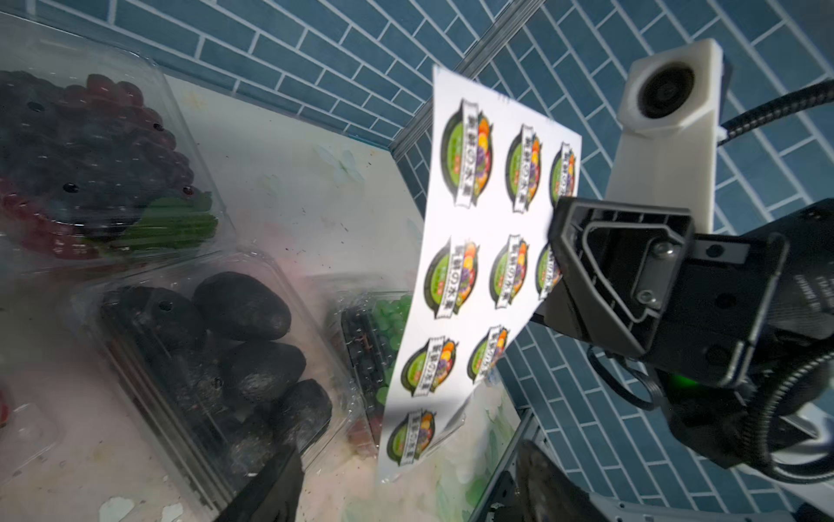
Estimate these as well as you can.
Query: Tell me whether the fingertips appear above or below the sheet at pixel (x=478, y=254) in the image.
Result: below
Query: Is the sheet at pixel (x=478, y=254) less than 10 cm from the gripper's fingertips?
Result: yes
